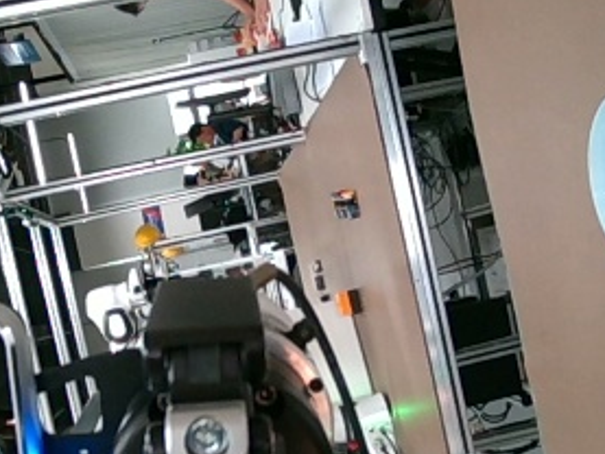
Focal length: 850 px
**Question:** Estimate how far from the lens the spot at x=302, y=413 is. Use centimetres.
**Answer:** 24.6

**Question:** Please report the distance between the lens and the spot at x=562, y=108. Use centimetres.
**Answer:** 103.2

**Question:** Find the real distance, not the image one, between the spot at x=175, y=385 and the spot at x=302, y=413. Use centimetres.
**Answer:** 8.7

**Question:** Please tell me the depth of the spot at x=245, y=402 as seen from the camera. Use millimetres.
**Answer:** 165

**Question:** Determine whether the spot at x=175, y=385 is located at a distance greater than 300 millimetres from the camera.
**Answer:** no

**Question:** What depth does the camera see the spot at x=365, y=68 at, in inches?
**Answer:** 80.4

